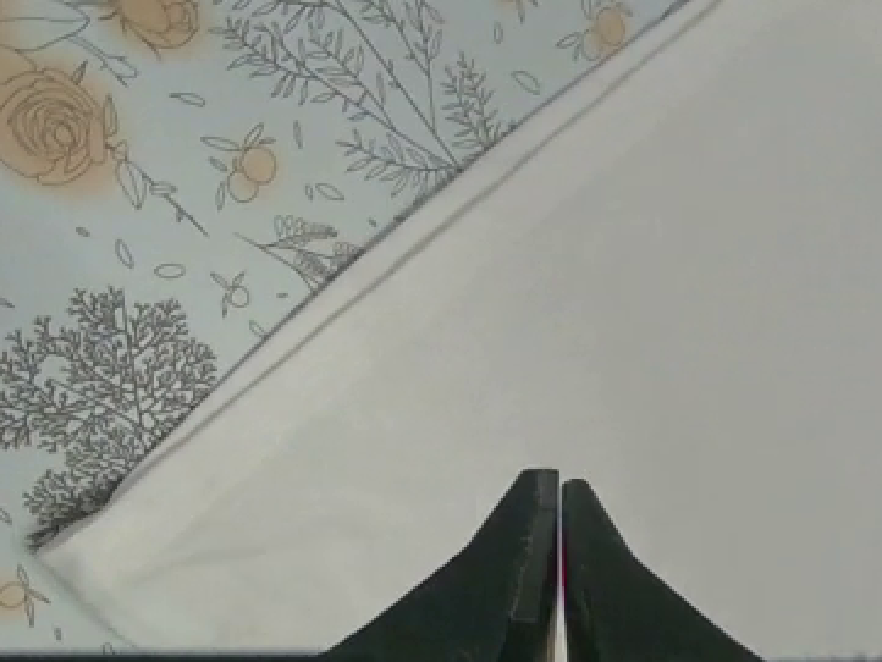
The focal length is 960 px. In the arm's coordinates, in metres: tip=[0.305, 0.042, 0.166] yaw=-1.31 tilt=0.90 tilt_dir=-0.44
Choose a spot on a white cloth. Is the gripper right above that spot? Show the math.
White cloth: at (822, 394)
Spot straight below the gripper: (213, 341)
Error right in the picture ≈ 0.270 m
Error up in the picture ≈ -0.055 m
Picture right, in the arm's axes = (cos(yaw), sin(yaw)) = (cos(-1.31), sin(-1.31)) = (0.258, -0.966)
Picture up, in the arm's axes = (-sin(yaw), cos(yaw)) = (0.966, 0.258)
Move = error right · picture right + error up · picture up = 0.270 · (0.258, -0.966) + (-0.055) · (0.966, 0.258) = (0.017, -0.275) m
New position = tip + move = (0.305, 0.042) + (0.017, -0.275) = (0.322, -0.233) m
Length of the move = √(0.017² + (-0.275)²) = 0.276 m
Lined up (within 0.02 m)? 0.276 ≥ 0.02, so no
